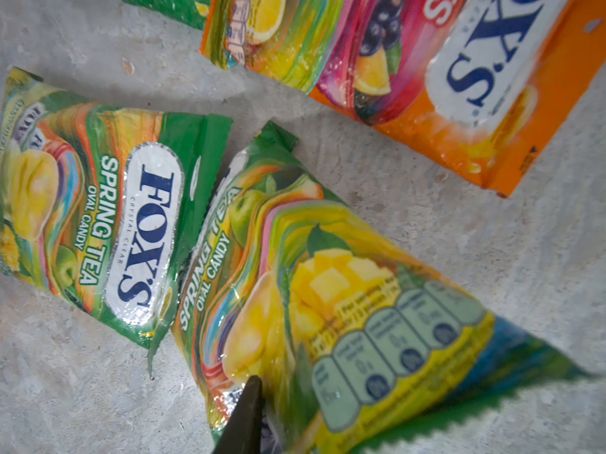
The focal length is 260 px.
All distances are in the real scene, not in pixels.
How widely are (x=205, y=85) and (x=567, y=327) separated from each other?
0.23m

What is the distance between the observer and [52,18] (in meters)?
0.17

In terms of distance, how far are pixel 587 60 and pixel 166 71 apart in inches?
8.17

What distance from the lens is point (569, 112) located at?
11.5cm

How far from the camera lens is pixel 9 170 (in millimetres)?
146

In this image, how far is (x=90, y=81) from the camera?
171 millimetres

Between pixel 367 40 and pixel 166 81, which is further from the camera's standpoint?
pixel 166 81

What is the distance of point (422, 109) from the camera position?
0.12m

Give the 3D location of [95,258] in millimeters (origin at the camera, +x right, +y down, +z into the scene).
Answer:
(-124, 18, 142)

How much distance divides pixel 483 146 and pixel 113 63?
22.1 cm

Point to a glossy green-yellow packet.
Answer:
(329, 307)

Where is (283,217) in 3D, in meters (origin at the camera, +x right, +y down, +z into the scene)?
(-0.009, -0.003, 0.105)

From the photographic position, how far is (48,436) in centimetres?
19.2

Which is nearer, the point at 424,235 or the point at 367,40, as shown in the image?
the point at 367,40

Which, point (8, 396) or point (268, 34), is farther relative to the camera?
point (8, 396)

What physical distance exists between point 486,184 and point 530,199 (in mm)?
36

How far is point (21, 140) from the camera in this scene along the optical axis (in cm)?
14.4

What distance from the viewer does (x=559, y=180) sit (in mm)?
133
